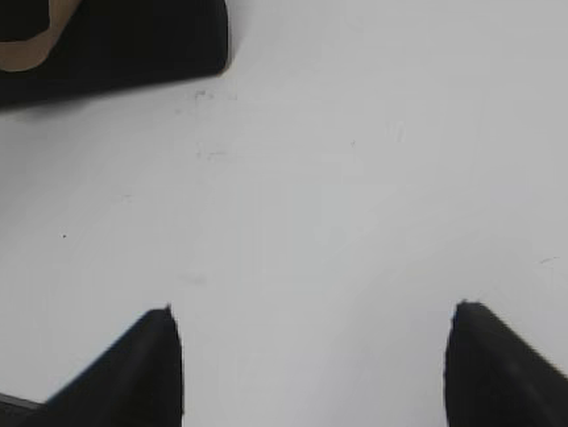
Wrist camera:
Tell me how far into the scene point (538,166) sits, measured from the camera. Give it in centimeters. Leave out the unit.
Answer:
40.2
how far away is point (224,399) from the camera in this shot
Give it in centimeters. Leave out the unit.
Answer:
33.1
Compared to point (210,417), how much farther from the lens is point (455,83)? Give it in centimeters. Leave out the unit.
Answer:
12.5
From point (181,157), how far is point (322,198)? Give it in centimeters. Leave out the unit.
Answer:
10.0
